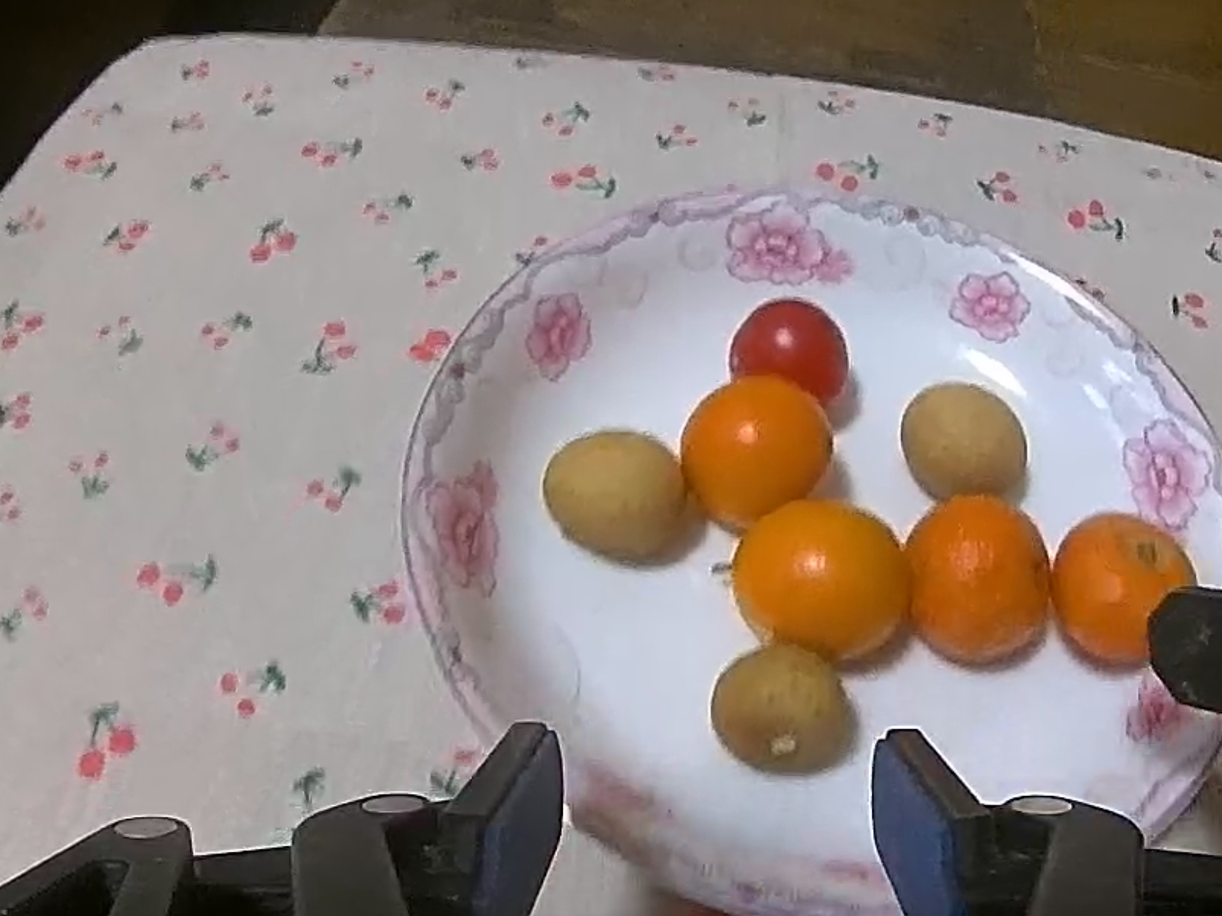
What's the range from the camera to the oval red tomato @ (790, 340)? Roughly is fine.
about 26cm
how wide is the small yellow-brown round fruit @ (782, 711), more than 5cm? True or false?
false
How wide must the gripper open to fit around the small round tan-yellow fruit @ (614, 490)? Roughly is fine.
about 3cm
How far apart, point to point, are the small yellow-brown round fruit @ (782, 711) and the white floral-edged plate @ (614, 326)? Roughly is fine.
about 11cm
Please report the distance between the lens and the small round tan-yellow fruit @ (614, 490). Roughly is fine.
about 23cm
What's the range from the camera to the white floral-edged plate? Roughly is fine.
about 27cm
